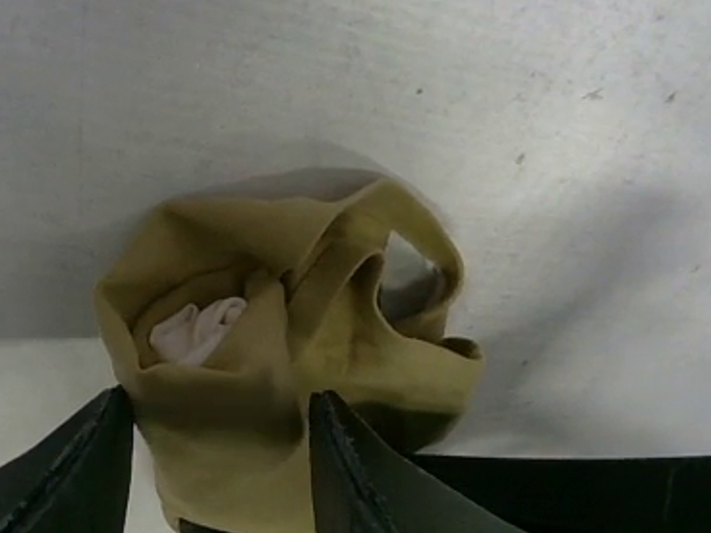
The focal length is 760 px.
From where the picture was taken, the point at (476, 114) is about 16.6 centimeters away.
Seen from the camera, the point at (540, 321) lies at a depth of 23.0 centimeters.
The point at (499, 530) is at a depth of 8.2 centimeters.
